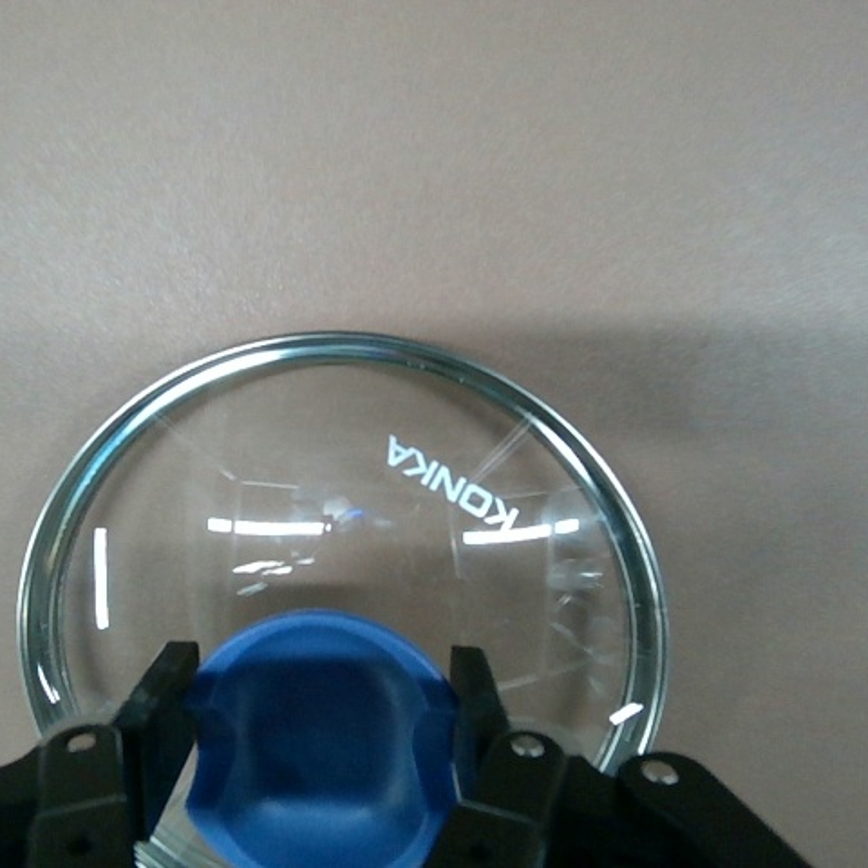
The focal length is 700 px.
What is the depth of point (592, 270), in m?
0.188
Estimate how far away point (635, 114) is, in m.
0.181
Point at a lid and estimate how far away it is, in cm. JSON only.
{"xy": [375, 478], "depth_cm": 19.1}
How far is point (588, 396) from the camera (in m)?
0.193
